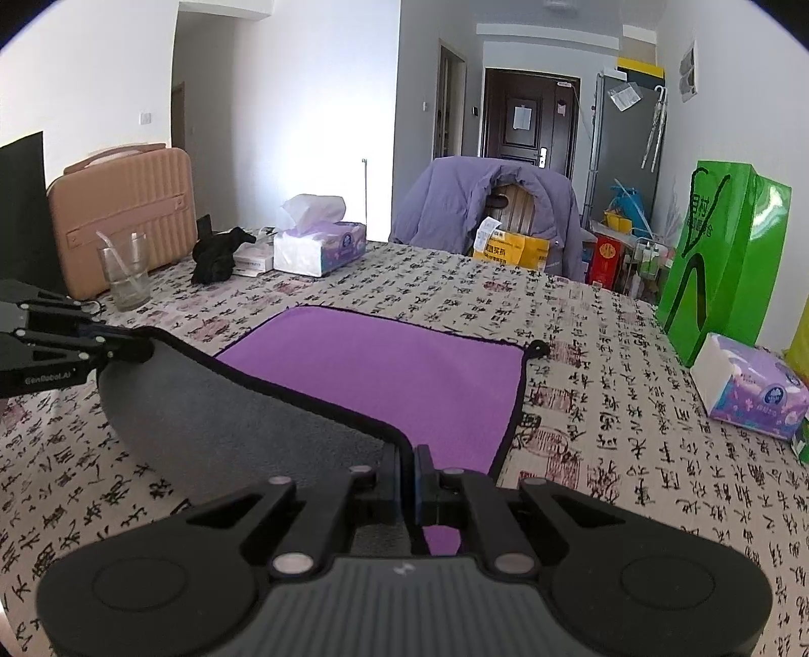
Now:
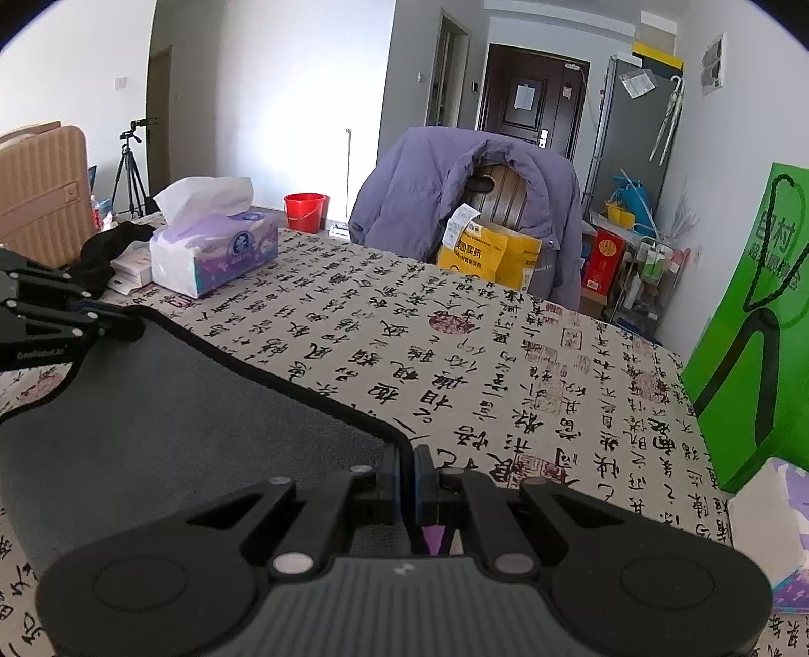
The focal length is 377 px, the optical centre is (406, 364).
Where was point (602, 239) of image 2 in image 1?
[602, 243]
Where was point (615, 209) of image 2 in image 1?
[613, 217]
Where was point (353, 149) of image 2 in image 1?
[369, 178]
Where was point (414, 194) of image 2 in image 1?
[445, 212]
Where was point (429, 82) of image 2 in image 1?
[433, 110]
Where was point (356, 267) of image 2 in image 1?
[424, 259]
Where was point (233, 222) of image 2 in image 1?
[339, 226]
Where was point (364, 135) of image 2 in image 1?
[379, 164]
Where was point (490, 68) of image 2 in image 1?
[488, 92]
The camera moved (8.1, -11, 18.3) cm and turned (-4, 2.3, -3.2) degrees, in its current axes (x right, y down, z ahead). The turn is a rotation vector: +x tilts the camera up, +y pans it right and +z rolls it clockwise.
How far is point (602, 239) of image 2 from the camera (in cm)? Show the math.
Same point in image 1: (602, 243)
Lens distortion: too large to triangulate
Depth by eye ≈ 145.9 cm
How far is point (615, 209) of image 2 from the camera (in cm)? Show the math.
Same point in image 1: (613, 217)
Lens distortion: too large to triangulate
Depth by eye ≈ 192.7 cm
